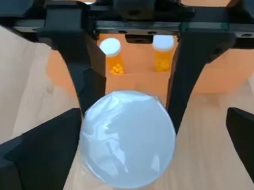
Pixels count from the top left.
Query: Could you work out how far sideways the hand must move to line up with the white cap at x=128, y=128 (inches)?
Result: left by 0.5
